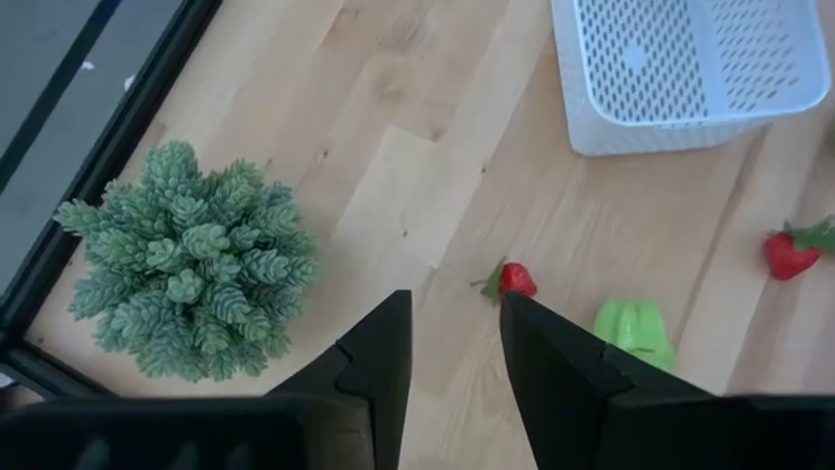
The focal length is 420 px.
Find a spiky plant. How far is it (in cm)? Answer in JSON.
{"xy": [187, 259], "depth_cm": 23.3}
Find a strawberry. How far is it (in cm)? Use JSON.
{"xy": [517, 277], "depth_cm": 31.5}
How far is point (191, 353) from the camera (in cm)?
24.1
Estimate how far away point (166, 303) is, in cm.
22.6
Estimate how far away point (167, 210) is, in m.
0.239
